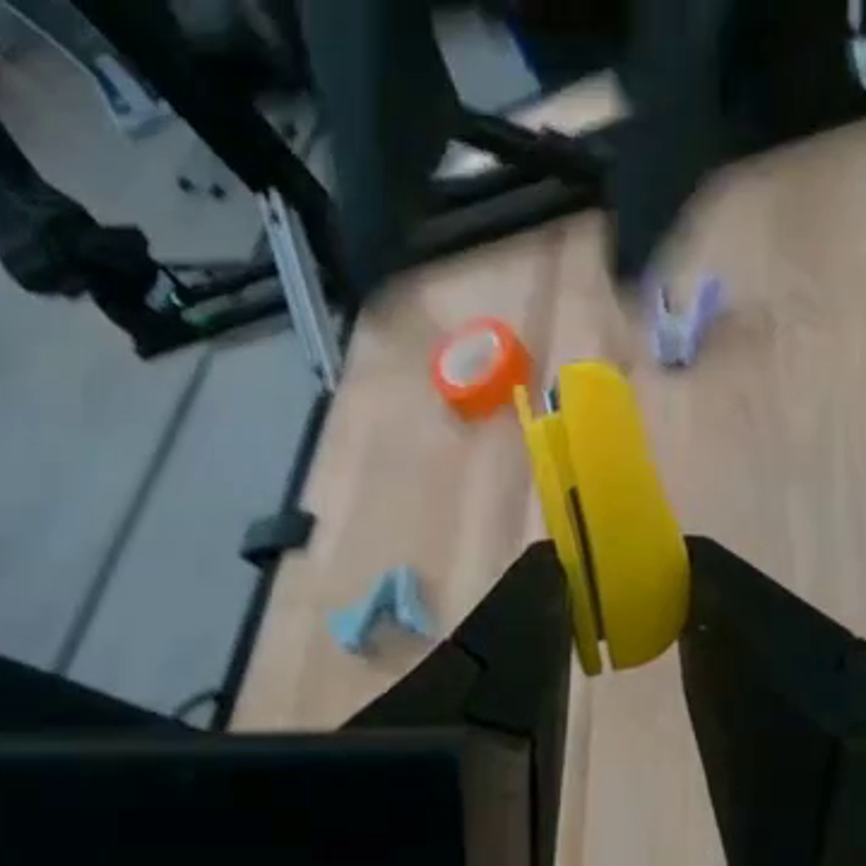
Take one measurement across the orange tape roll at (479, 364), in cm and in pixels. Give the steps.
Actual size ~ 5.8 cm
Opposite edges: (445, 399), (516, 338)
Size in the image = sqrt((516 - 445)**2 + (399 - 338)**2) = 94 px
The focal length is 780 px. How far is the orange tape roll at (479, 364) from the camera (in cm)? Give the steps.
Distance = focal length * actual size / size in the image = 780 * 5.8 / 94 = 48.1 cm
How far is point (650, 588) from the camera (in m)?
0.096
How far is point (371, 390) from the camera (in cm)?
56.6
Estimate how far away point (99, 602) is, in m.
2.162
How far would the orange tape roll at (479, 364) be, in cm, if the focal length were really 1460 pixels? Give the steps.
Distance = focal length * actual size / size in the image = 1460 * 5.8 / 94 = 90.1 cm
